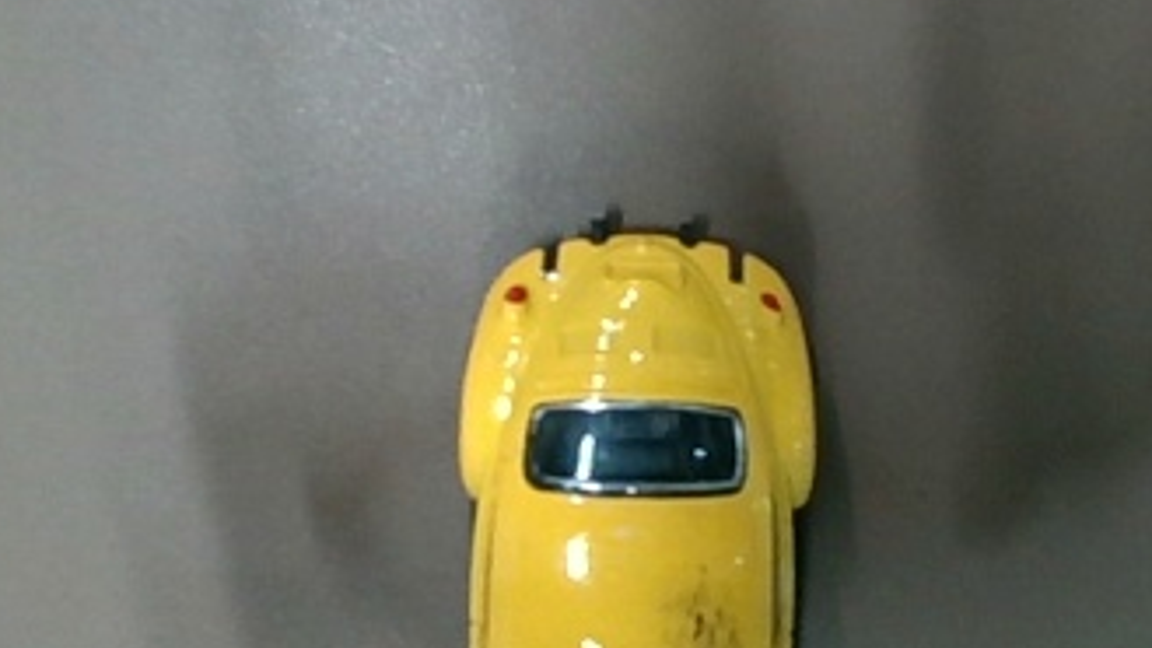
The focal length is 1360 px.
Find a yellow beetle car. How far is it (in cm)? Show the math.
Position in the image: (635, 397)
Edges: (469, 593), (791, 602)
Span in pixels = sqrt((791 - 469)^2 + (602 - 593)^2) = 322 px
Actual span ≈ 3.9 cm
Depth = focal length * actual span / span in pixels = 1360 * 3.9 / 322 = 16.5 cm
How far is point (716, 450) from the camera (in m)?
0.159
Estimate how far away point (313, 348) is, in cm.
18.3
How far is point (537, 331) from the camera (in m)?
0.166
